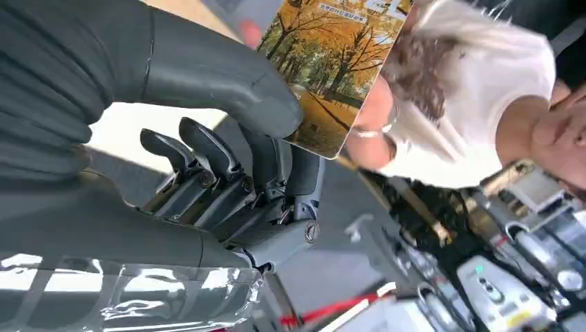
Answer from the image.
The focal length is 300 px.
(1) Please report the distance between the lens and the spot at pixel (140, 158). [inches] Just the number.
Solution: 21.0
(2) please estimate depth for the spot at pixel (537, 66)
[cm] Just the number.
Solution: 54.6
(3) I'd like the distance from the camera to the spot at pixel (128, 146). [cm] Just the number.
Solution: 50.0
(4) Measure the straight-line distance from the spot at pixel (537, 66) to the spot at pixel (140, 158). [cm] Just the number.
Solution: 74.4
